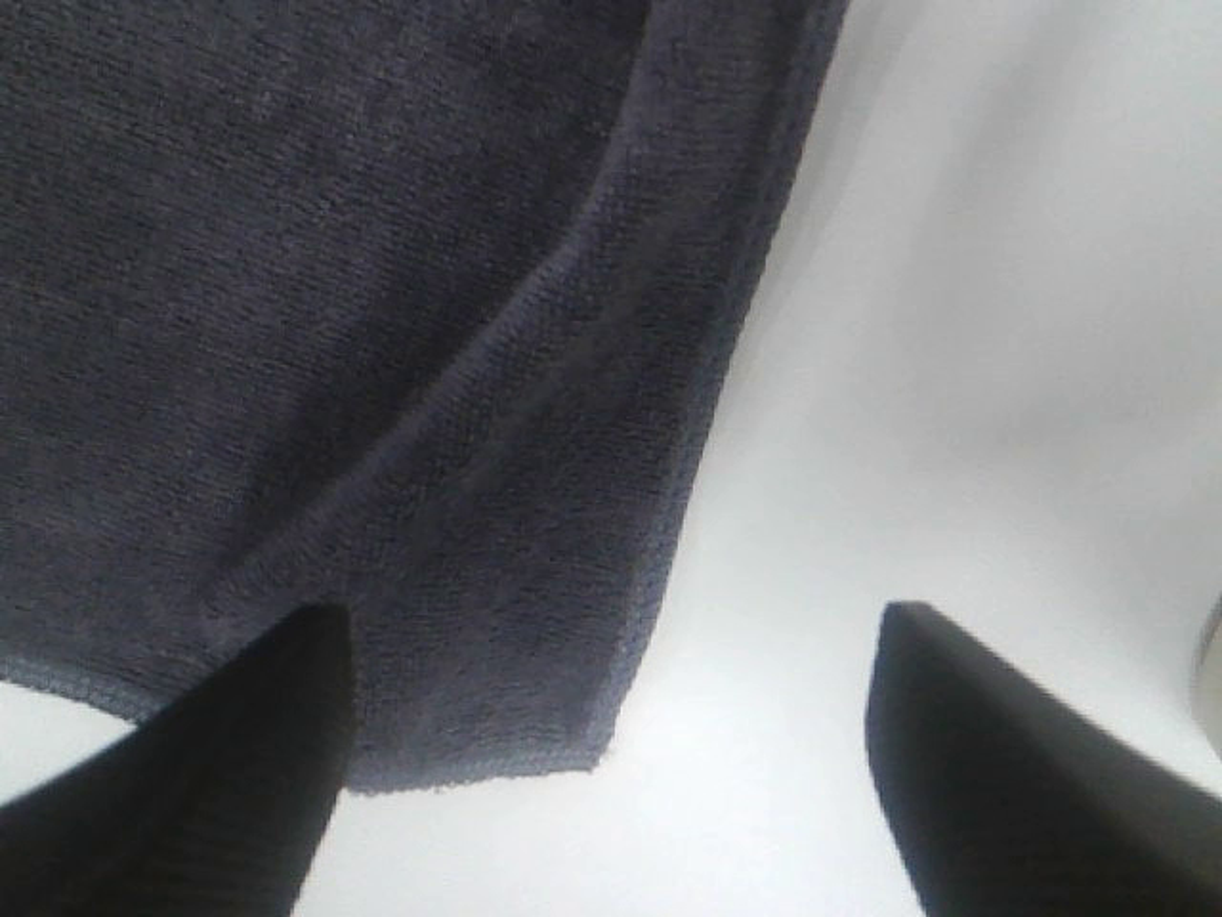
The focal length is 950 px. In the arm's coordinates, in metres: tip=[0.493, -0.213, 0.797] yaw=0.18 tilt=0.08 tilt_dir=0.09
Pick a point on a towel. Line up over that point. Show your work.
Towel: at (382, 383)
Spot straight below the gripper: (578, 478)
Gap right in the picture ≈ -0.034 m
Gap up in the picture ≈ 0.019 m
Picture right, in the arm's axes = (cos(yaw), sin(yaw)) = (cos(0.18), sin(0.18)) = (0.984, 0.179)
Picture up, in the arm's axes = (-sin(yaw), cos(yaw)) = (-0.179, 0.984)
Move = gap right × picture right + gap up × picture up = -0.034 × (0.984, 0.179) + 0.019 × (-0.179, 0.984) = (-0.037, 0.013) m
Goal = tip + move = (0.493, -0.213) + (-0.037, 0.013) = (0.456, -0.200) m
Length of the move = √((-0.037)² + 0.013²) = 0.039 m
Lined up to begin with (within 0.02 m)? 0.039 ≥ 0.02, so no
